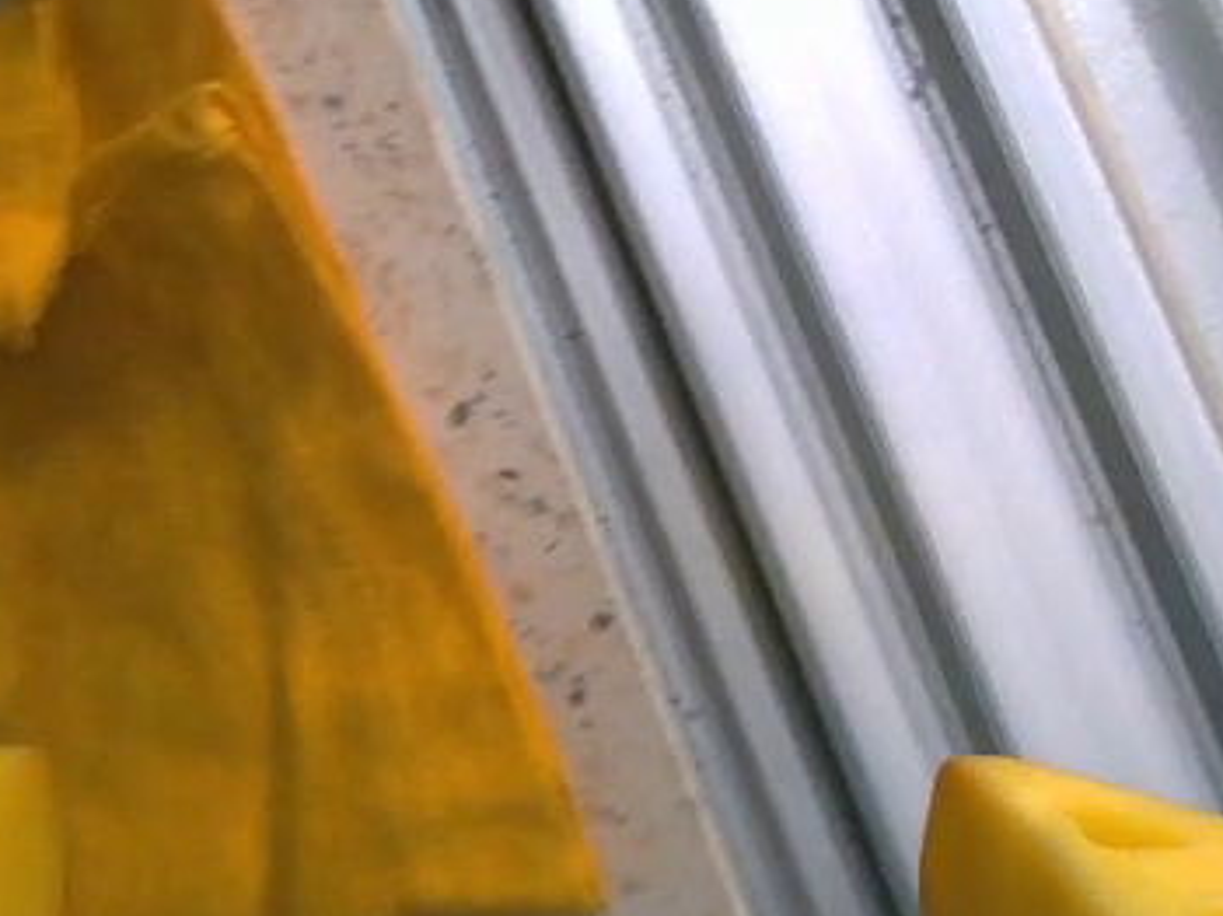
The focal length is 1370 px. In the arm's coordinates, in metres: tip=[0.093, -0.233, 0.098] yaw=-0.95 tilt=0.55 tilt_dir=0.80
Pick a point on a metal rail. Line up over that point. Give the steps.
Metal rail: pixel (1001, 194)
Where the gripper would land: (565, 644)
Offset right in the image ≈ 0.055 m
Offset up in the image ≈ 0.059 m
Image right, in the arm's axes = (cos(yaw), sin(yaw)) = (cos(-0.95), sin(-0.95)) = (0.582, -0.813)
Image up, in the arm's axes = (-sin(yaw), cos(yaw)) = (0.813, 0.582)
Move = offset right × image right + offset up × image up = 0.055 × (0.582, -0.813) + 0.059 × (0.813, 0.582) = (0.080, -0.010) m
New position = tip + move = (0.093, -0.233) + (0.080, -0.010) = (0.173, -0.243) m
Distance to move = √(0.080² + (-0.010)²) = 0.081 m
Already lined up (within 0.02 m)? 0.081 ≥ 0.02, so no
